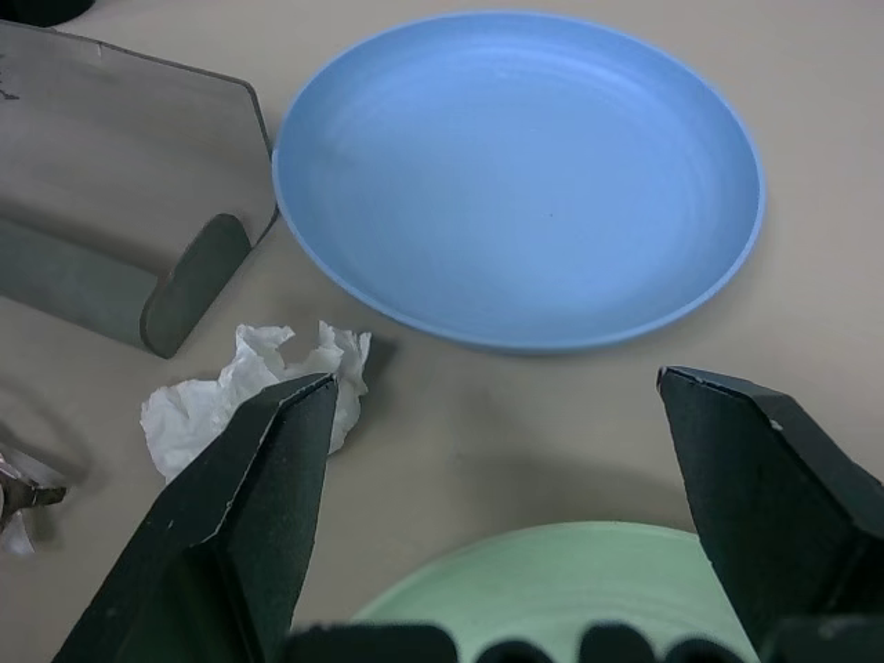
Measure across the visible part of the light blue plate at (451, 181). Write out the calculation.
Actual size ≈ 18.2 cm
Endpoints: (275, 181), (763, 181)
Size in the image = 763 - 275 = 488 px
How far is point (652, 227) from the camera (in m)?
0.21
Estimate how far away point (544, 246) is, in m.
0.21
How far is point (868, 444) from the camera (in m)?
0.17
